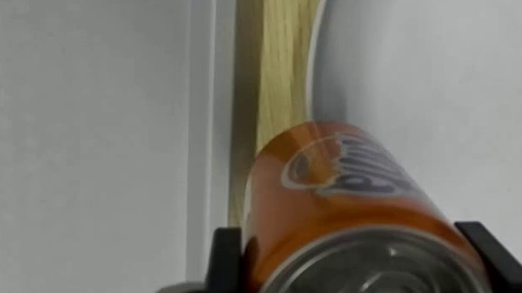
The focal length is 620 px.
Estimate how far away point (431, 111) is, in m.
0.26
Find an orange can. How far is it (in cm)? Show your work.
Location: (369, 290)
Edges: (245, 258), (478, 258)
Size in the image = 478 − 245 = 233 px
True size ≈ 5.2 cm
Distance from the camera = focal length × true size / size in the image = 620 × 5.2 / 233 = 13.8 cm
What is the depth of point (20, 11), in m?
0.26
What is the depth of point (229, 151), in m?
0.26
